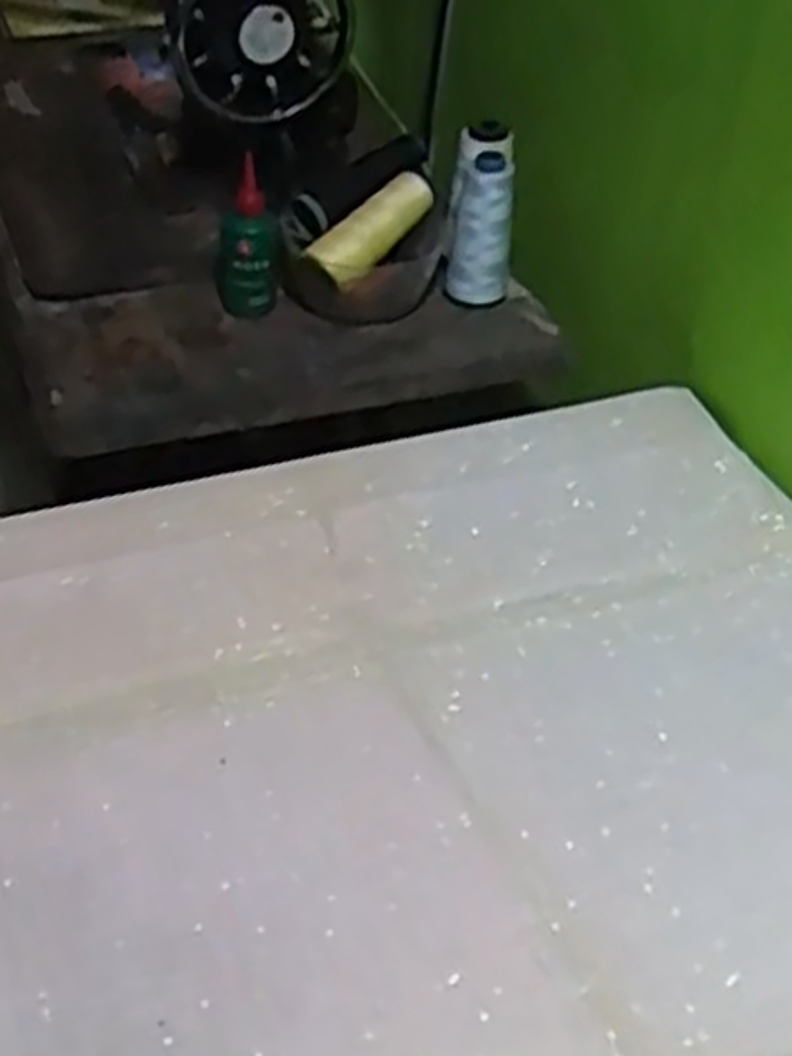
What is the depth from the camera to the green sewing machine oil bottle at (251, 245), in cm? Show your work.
Edges: (247, 151), (246, 318)
Physical size parallel to the image plane: about 12.3 cm
Size in the image = sqrt((247 - 246)^2 + (318 - 151)^2) = 167 px
Focal length: about 1260 px
Distance from the camera = focal length * physical size / size in the image = 1260 * 12.3 / 167 = 92.8 cm
